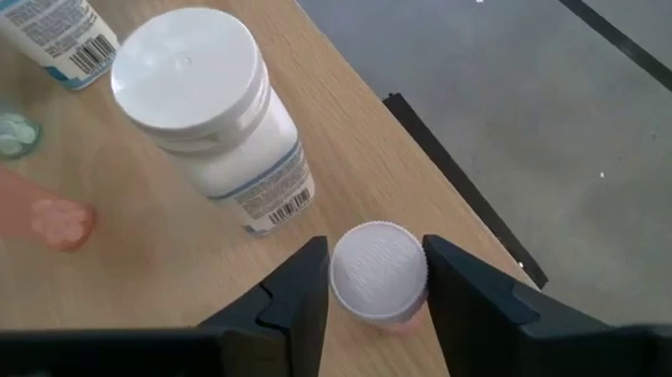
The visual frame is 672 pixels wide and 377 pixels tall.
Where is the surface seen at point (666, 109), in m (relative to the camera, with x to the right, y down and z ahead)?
(1.149, -0.274, 1.250)

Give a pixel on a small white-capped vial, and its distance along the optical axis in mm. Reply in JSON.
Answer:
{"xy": [378, 271], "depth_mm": 93}

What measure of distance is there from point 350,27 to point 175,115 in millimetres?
1472

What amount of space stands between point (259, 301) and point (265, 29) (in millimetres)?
179

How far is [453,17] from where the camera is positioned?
1.427m

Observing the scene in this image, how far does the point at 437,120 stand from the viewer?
1.270 metres

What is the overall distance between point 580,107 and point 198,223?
4.780ft

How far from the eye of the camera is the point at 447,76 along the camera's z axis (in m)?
1.332

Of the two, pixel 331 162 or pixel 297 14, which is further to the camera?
pixel 297 14

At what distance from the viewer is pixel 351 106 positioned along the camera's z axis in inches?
7.42

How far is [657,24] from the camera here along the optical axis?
54.18 inches

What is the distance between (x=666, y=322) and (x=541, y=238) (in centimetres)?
39.4

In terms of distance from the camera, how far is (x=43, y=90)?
199 millimetres

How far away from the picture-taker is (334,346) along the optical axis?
0.493 feet

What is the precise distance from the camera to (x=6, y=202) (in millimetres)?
130

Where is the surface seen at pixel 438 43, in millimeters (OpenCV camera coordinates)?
(388, -548, 1386)

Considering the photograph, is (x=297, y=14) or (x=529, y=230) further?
(x=529, y=230)

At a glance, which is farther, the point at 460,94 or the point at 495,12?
the point at 495,12
